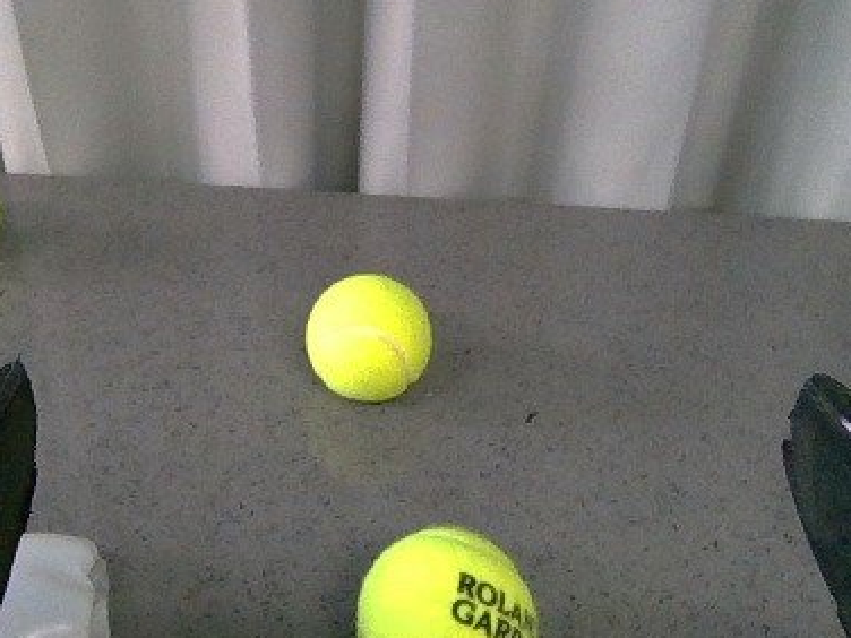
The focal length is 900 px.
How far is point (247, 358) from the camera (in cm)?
52.9
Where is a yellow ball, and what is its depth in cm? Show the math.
Location: (444, 609)
Endpoints: (358, 625), (537, 625)
Apparent size = 537 - 358 = 179 px
True size: about 6.6 cm
Distance from the camera = focal length * true size / apparent size = 900 * 6.6 / 179 = 33.2 cm
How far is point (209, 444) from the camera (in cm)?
46.9
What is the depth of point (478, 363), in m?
0.53
